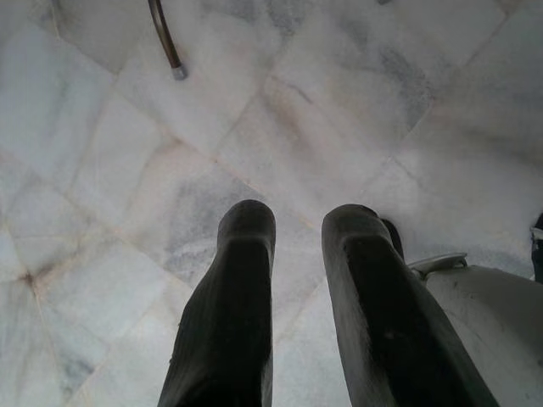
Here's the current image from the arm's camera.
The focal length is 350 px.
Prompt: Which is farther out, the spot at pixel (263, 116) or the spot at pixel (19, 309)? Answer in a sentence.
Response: Of the spot at pixel (263, 116) and the spot at pixel (19, 309), the one farther from the camera is the spot at pixel (19, 309).

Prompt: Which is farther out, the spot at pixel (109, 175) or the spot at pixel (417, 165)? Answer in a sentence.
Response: Of the spot at pixel (109, 175) and the spot at pixel (417, 165), the one farther from the camera is the spot at pixel (109, 175).

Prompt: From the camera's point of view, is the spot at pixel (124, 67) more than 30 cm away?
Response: Yes

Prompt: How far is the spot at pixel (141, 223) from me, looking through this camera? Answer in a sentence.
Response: Along the camera's viewing axis, the spot at pixel (141, 223) is 69.5 cm out.

